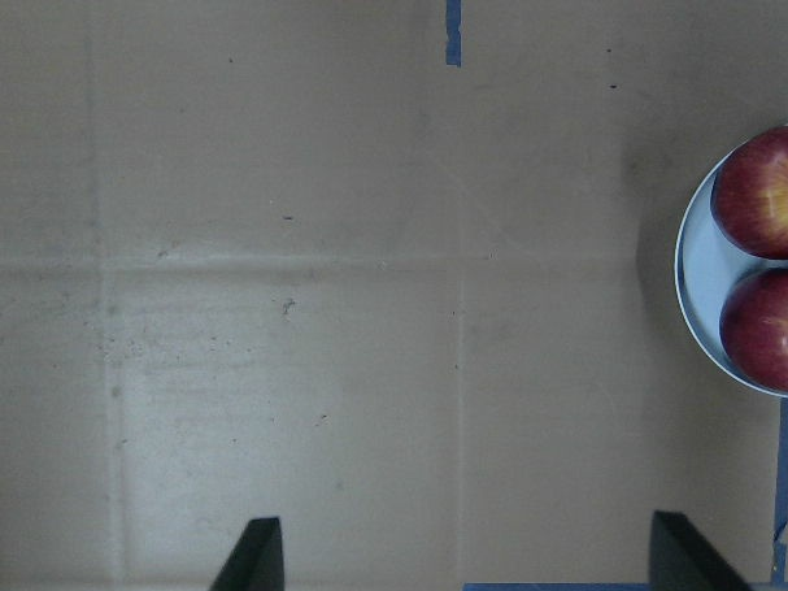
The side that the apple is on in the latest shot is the right.
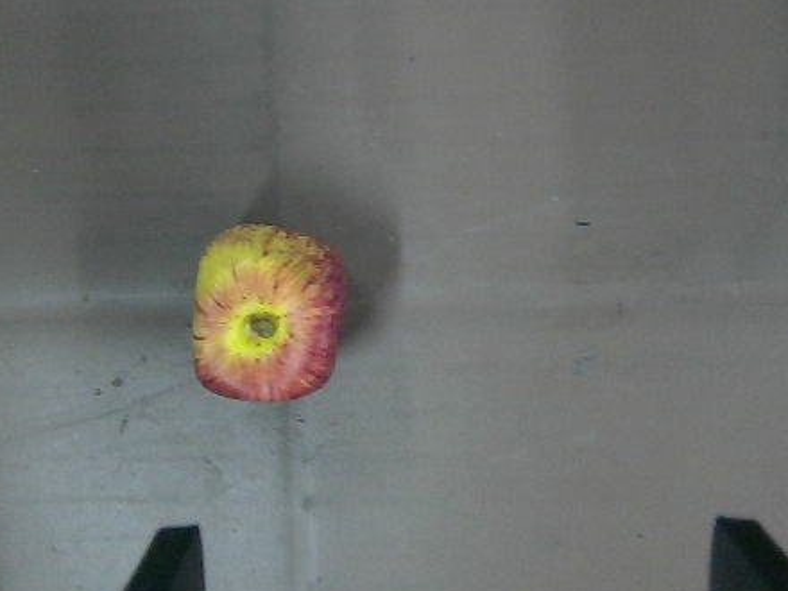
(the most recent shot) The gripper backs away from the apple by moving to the right.
